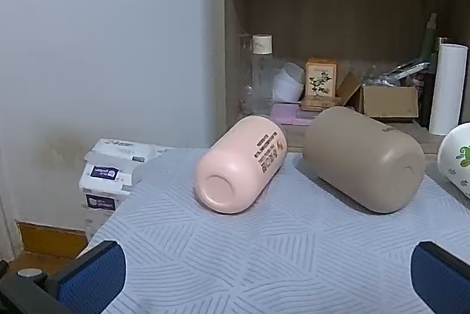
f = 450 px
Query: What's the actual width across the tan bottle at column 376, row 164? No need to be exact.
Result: 0.07 meters
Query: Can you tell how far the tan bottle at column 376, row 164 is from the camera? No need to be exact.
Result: 0.37 meters
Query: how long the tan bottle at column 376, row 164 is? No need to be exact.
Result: 0.12 meters
